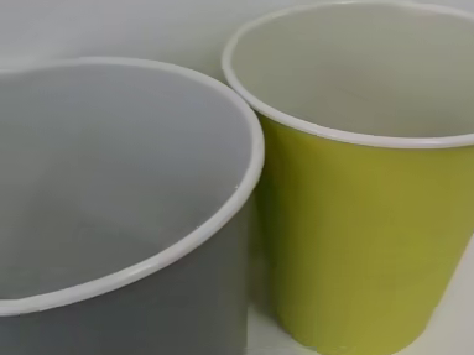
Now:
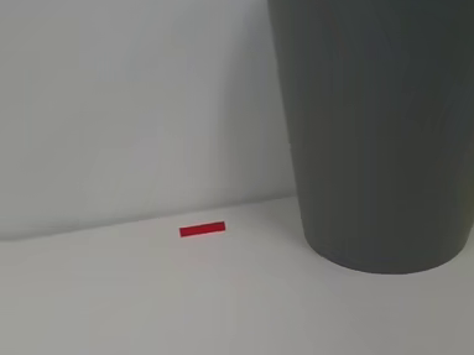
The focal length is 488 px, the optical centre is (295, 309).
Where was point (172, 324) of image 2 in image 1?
out of view
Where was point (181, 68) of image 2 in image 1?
out of view
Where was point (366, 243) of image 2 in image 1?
out of view
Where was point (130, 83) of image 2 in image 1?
out of view
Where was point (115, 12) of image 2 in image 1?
out of view
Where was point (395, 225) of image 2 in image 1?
out of view
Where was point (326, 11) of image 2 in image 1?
out of view
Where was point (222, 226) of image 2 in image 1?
out of view
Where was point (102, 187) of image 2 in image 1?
out of view
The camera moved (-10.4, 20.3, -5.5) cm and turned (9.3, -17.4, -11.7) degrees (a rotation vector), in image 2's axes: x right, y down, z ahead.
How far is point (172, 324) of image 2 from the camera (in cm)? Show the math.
Match in image 1: out of view, so can't triangulate
Depth by eye ≈ 37.4 cm
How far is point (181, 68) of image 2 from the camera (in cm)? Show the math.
Match in image 1: out of view, so can't triangulate
Depth by eye ≈ 43.2 cm
